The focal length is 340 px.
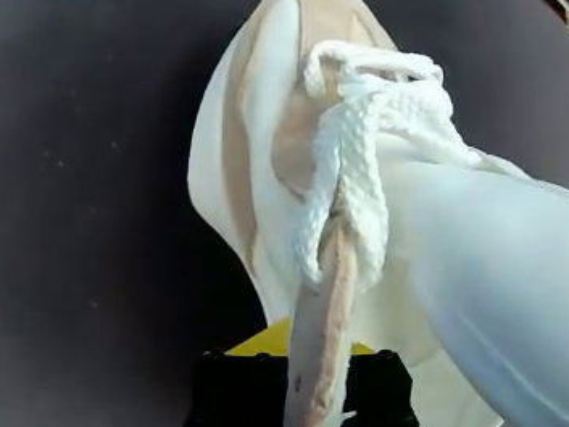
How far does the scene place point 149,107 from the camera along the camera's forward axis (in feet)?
0.68

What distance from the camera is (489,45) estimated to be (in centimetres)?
26.0

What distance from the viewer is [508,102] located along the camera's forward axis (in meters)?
0.27

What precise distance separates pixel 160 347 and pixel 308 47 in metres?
0.21

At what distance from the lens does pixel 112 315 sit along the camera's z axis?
0.682 ft

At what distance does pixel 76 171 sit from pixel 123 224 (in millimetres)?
50

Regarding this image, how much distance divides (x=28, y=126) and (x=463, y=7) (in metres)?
0.39

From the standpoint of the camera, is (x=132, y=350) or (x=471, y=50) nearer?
(x=132, y=350)

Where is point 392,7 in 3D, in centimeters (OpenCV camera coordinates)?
(9.0, -17.3, 23.9)

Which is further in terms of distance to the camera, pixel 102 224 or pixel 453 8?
pixel 453 8

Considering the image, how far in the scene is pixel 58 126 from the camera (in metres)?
0.20

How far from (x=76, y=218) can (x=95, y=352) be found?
97mm

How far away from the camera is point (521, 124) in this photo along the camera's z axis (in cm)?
26.9

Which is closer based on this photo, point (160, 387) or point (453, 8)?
point (160, 387)

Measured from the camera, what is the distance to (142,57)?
205 millimetres

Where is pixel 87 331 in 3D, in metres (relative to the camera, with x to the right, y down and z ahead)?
(-0.140, 0.086, 0.205)

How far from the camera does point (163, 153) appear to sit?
211mm
